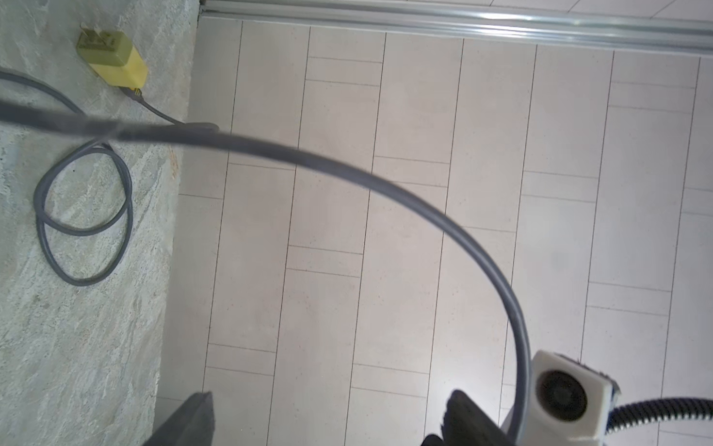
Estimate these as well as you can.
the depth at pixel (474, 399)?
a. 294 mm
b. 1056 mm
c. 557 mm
c. 557 mm
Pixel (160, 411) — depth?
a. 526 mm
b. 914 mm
a. 526 mm
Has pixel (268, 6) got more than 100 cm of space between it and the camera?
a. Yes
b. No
b. No
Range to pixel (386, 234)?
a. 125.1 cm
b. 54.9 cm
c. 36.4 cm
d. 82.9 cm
b. 54.9 cm
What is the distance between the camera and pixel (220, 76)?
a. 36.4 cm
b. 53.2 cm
b. 53.2 cm
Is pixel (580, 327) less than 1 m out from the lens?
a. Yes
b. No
a. Yes
